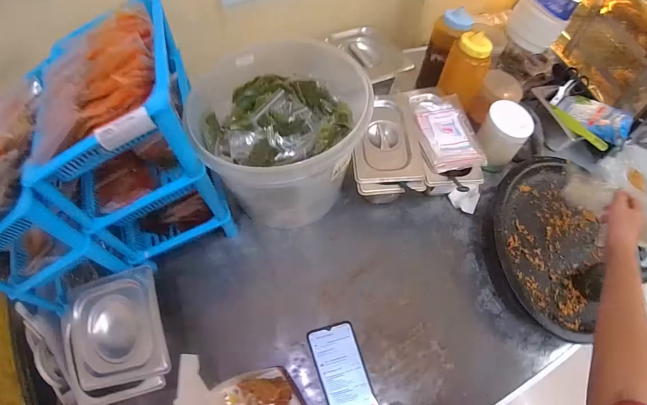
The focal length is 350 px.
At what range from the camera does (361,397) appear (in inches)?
19.20

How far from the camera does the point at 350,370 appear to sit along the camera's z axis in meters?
0.510

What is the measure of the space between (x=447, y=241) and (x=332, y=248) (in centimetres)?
21.1

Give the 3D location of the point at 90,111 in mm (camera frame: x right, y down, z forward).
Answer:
(-265, -112, 328)

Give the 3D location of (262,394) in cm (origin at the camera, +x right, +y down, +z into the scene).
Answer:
(-10.2, 28.5, 47.5)

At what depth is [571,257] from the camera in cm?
55.3

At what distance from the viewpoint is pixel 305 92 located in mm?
566

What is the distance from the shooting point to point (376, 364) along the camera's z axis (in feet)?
1.700

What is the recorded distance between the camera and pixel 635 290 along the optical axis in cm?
30.2

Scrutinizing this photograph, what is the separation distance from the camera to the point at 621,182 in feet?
2.083

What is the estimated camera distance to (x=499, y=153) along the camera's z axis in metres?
0.604

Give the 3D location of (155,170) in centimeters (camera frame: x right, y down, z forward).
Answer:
(-25.8, -5.5, 50.0)

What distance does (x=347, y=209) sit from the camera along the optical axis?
65.4 cm
